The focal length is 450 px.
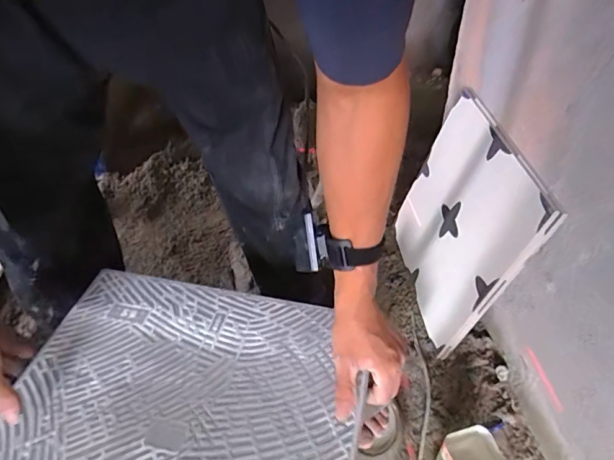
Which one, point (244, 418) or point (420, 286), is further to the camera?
point (420, 286)

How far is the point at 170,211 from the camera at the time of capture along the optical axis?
130.6cm

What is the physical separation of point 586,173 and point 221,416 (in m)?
0.563

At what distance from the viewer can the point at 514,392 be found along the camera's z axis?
86.6 centimetres

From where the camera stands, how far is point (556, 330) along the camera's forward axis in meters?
0.711

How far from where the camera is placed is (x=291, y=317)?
0.579 metres

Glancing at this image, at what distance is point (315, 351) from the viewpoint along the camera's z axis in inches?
21.32

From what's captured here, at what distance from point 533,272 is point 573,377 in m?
0.184

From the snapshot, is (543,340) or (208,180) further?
(208,180)

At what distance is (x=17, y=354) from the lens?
53.8cm

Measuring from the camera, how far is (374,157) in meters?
0.401

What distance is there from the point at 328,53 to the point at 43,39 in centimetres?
29.5

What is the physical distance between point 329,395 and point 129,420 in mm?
220

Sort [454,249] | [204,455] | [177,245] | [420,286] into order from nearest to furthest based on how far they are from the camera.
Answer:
[204,455]
[454,249]
[420,286]
[177,245]

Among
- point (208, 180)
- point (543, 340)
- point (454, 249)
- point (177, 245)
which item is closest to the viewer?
point (543, 340)

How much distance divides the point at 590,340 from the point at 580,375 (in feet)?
0.216

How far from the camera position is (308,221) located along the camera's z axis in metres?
0.500

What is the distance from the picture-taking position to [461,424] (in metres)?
0.806

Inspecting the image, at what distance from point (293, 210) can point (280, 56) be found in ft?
0.690

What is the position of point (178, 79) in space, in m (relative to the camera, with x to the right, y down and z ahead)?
(-0.136, -0.161, 0.477)

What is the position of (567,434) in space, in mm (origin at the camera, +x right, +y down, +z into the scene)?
(408, 319, 700)

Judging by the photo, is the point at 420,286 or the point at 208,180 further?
the point at 208,180

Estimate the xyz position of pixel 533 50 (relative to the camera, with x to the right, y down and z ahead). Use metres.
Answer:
(0.352, -0.280, 0.699)
